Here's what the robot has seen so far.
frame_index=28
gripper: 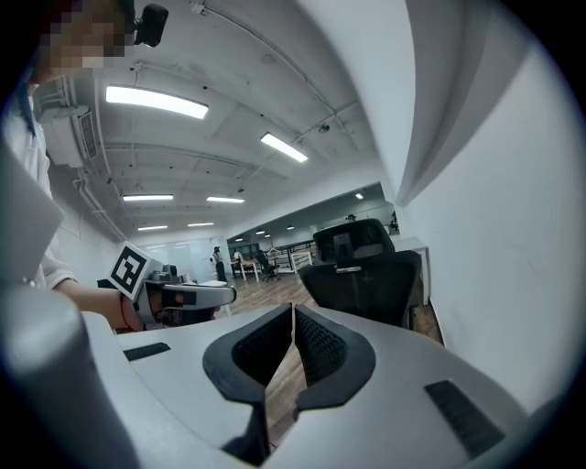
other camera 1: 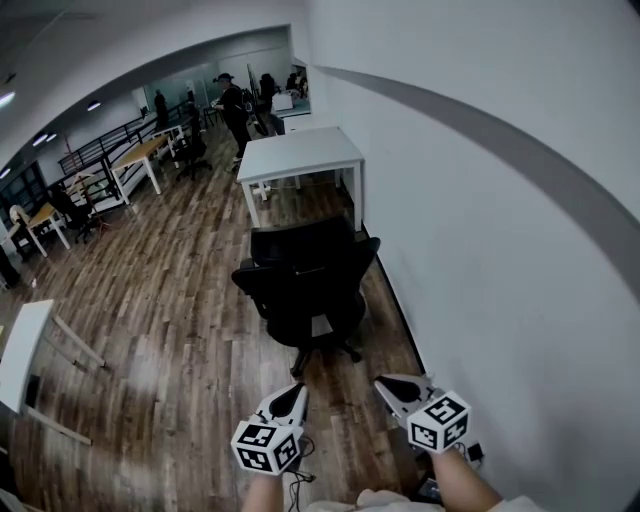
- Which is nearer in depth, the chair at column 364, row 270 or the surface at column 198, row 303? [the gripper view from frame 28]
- the surface at column 198, row 303
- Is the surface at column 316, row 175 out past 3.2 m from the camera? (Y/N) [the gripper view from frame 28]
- Y
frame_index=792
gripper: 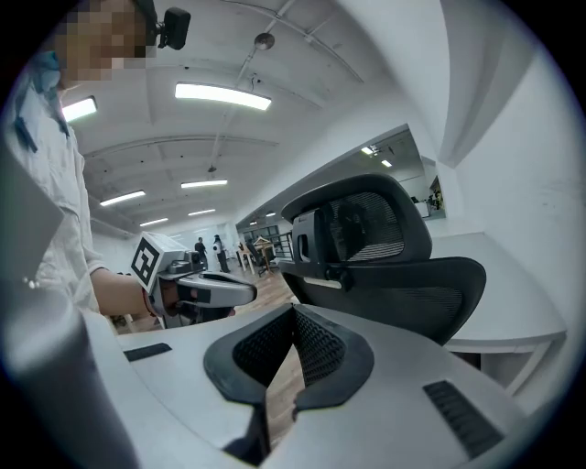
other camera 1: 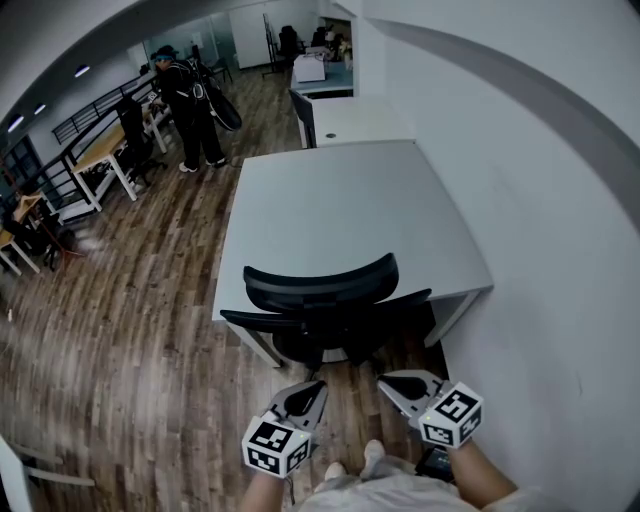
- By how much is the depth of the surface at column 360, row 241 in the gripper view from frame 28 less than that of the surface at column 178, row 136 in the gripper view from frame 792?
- 1.48 m
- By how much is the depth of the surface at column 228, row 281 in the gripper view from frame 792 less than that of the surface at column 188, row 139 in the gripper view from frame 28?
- 1.89 m
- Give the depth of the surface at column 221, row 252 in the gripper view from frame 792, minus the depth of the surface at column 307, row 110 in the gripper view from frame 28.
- 3.09 m
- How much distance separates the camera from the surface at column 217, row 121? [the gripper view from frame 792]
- 2.08 m
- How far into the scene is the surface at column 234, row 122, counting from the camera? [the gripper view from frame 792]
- 2.28 m
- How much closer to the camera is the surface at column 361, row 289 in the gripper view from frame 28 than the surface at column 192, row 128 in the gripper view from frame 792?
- 1.48 m
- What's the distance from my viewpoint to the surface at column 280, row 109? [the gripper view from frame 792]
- 2.23 m
